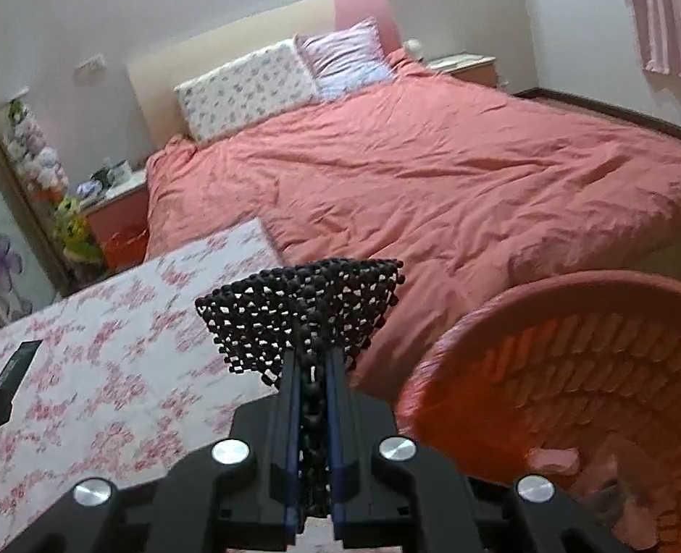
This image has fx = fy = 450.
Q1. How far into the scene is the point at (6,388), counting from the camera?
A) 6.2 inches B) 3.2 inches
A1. A)

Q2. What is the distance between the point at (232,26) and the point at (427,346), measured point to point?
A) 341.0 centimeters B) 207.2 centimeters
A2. B)

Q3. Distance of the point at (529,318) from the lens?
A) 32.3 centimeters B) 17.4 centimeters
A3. A)

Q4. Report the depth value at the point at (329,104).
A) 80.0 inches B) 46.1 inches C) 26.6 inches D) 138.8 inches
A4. A)

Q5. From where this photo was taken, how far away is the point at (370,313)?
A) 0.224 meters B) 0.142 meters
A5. B)

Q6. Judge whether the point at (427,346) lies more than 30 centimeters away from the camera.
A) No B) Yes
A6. B)

